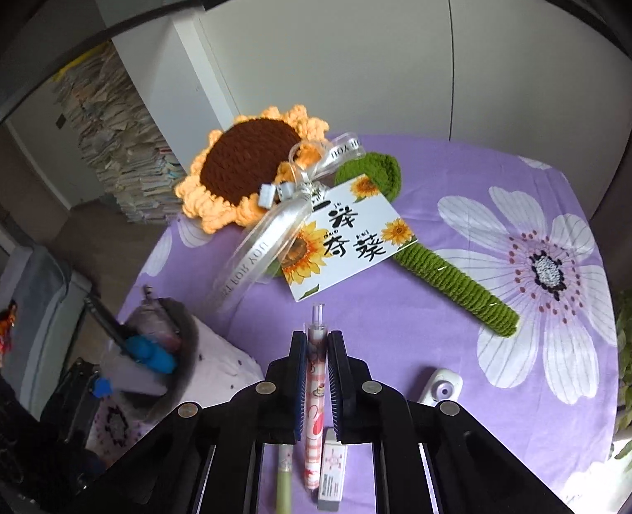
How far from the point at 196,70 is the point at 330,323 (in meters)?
0.603

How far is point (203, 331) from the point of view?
0.121 metres

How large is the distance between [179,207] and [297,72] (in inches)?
33.89

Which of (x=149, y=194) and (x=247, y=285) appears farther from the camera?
(x=149, y=194)

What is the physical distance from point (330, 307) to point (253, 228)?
0.299 feet

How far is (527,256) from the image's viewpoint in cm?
18.5

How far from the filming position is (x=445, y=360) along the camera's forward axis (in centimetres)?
15.9

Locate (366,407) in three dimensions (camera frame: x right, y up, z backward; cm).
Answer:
(1.6, -4.8, -7.1)

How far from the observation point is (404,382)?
158 mm

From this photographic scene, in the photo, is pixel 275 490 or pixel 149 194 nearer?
pixel 275 490

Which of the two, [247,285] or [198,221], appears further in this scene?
[198,221]

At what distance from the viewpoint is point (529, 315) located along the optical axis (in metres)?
0.157

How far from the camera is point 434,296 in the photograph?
0.624ft

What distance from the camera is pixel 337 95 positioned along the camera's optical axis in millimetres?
482

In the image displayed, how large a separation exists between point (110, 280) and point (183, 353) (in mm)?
1485

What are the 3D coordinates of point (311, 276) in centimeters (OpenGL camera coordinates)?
(-0.4, -1.5, -19.9)

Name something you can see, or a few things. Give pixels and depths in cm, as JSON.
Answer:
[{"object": "pink patterned pen", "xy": [314, 386], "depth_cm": 11.7}, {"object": "white eraser", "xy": [332, 474], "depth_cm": 12.2}, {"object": "crocheted sunflower", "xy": [251, 171], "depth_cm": 25.1}, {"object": "card", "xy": [347, 242], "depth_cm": 20.6}, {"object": "green stem", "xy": [454, 279], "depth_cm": 17.2}, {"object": "green pen", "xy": [284, 486], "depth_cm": 12.1}]

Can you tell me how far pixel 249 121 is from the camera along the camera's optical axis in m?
0.268
